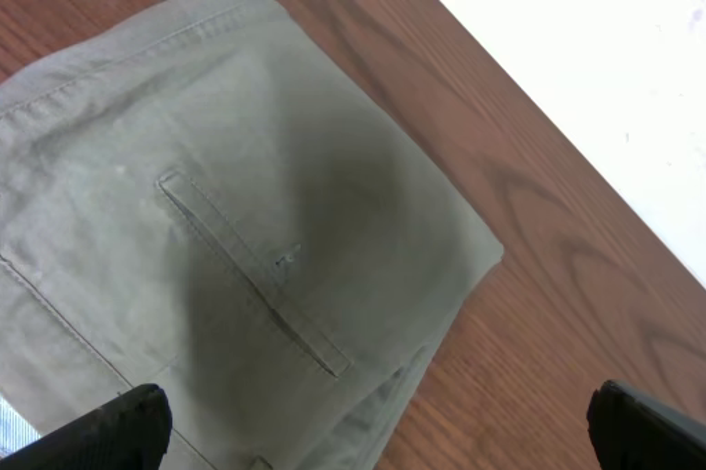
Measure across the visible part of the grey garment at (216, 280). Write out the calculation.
True size ≈ 26.5 cm
Opposite edges: (14, 76), (381, 447)
Apparent size = √((381 − 14)² + (447 − 76)²) = 522 px
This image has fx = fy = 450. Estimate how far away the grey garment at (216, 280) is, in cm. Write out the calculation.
Depth = focal length × true size / apparent size = 450 × 26.5 / 522 = 22.8 cm
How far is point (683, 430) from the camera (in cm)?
7.2
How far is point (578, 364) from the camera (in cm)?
35.6
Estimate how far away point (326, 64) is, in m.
0.279
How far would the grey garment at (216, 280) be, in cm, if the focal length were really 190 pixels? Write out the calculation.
Depth = focal length × true size / apparent size = 190 × 26.5 / 522 = 9.6 cm
